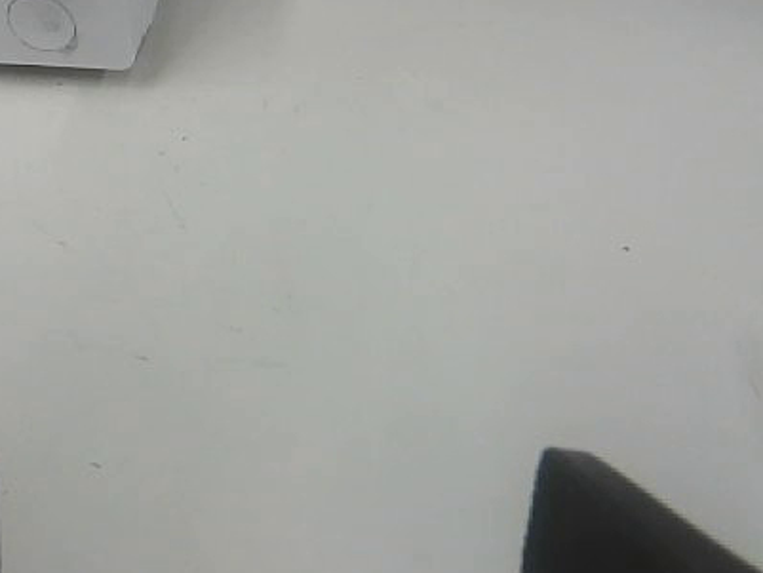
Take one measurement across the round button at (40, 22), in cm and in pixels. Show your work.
Actual size ≈ 3.5 cm
Opposite edges: (8, 22), (73, 22)
Size in pixels = 73 - 8 = 65 px
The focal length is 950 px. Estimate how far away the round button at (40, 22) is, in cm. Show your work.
Distance = focal length * actual size / size in pixels = 950 * 3.5 / 65 = 51.2 cm
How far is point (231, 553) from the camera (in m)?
0.368
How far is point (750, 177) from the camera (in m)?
0.494
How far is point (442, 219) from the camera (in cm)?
47.8
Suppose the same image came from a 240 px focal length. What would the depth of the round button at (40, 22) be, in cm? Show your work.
Distance = focal length * actual size / size in pixels = 240 * 3.5 / 65 = 12.9 cm
